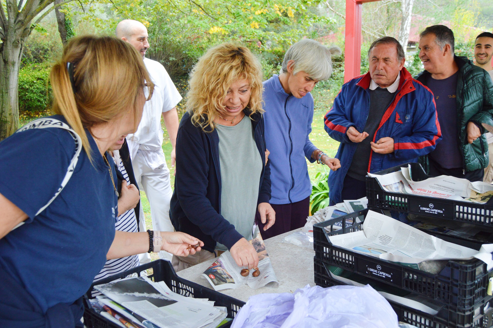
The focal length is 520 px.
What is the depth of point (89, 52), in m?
1.306
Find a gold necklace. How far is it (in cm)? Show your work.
Location: (111, 174)
Edge pixels: (104, 153), (117, 196)
Size in the image = √((117 − 104)² + (196 − 153)²) = 45 px
Actual size ≈ 12.7 cm
Depth = focal length × actual size / size in the image = 520 × 12.7 / 45 = 146.8 cm
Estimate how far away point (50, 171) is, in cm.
121.9
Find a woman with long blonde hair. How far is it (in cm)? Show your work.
Location: (223, 157)
Edge pixels: (215, 256), (227, 43)
Size in the image = √((227 − 215)² + (256 − 43)²) = 213 px
Actual size ≈ 79.8 cm
Depth = focal length × actual size / size in the image = 520 × 79.8 / 213 = 194.8 cm
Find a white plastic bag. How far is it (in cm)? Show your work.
Location: (300, 239)
Edge pixels: (281, 240), (312, 240)
Size in the image = 312 − 281 = 31 px
Actual size ≈ 12.5 cm
Depth = focal length × actual size / size in the image = 520 × 12.5 / 31 = 209.7 cm
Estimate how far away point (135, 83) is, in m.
1.353
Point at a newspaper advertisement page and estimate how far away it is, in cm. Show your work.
Location: (231, 271)
Edge pixels: (202, 275), (271, 265)
Size in the image = √((271 − 202)² + (275 − 265)²) = 70 px
Actual size ≈ 23.5 cm
Depth = focal length × actual size / size in the image = 520 × 23.5 / 70 = 174.6 cm
